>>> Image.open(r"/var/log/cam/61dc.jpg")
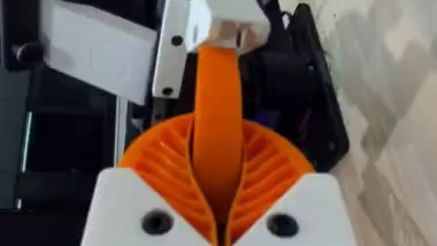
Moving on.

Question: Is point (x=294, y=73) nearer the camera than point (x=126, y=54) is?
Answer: nope

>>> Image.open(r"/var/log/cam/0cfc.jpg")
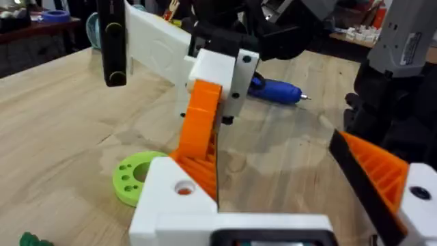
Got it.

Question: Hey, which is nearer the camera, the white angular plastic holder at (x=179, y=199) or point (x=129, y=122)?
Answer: Pretty sure it's the white angular plastic holder at (x=179, y=199).

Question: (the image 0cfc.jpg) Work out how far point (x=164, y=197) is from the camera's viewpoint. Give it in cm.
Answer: Depth: 10.3 centimeters.

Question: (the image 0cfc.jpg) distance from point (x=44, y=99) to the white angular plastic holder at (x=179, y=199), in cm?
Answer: 50.5 centimeters

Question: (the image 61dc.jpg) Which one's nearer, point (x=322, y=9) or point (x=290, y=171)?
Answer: Should be point (x=290, y=171).

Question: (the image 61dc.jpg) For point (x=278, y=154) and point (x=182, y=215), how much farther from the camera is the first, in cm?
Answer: Approximately 2.5 centimeters.

